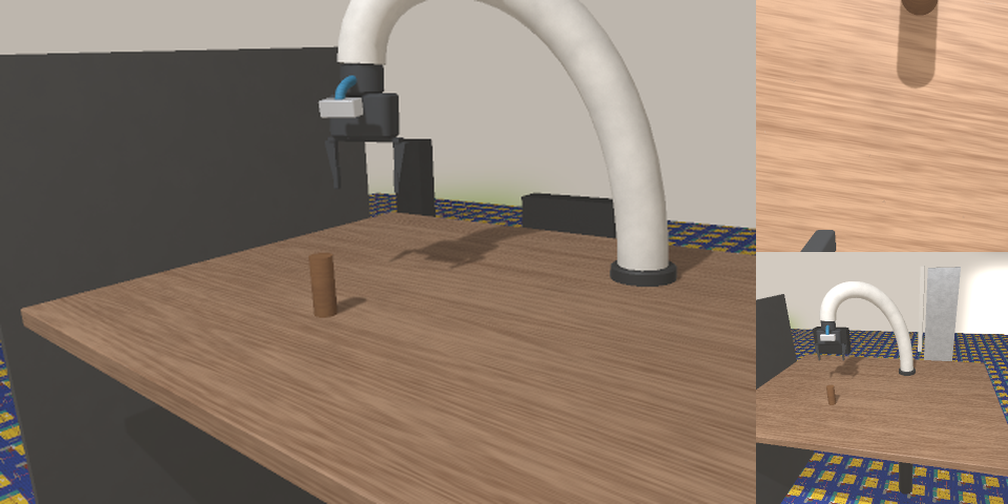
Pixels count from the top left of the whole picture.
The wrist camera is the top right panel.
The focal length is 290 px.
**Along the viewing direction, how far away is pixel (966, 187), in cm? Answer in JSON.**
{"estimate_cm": 26}

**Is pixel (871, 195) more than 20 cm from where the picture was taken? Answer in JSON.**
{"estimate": true}

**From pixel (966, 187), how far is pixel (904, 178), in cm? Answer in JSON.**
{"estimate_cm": 6}

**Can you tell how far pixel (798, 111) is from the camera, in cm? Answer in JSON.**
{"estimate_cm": 27}

